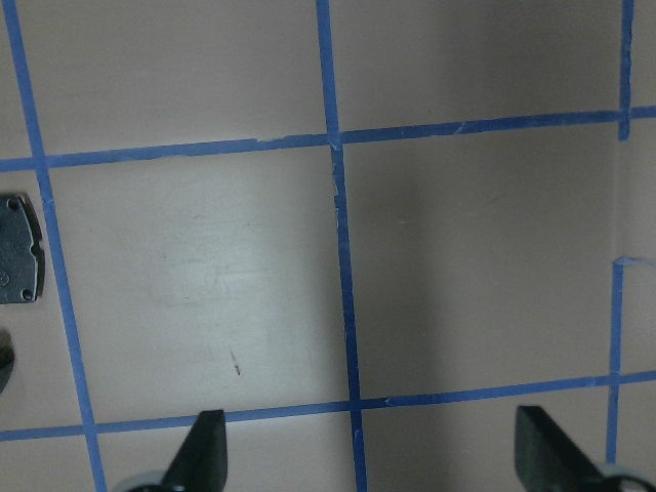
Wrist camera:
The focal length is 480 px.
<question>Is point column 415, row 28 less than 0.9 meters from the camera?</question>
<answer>yep</answer>
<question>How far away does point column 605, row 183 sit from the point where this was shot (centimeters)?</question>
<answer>40.5 centimeters</answer>
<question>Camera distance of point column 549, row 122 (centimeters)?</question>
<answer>39.4 centimeters</answer>
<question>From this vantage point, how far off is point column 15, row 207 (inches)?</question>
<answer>15.2 inches</answer>
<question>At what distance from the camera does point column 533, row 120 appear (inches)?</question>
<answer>15.5 inches</answer>
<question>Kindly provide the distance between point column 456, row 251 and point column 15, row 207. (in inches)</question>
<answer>14.5 inches</answer>
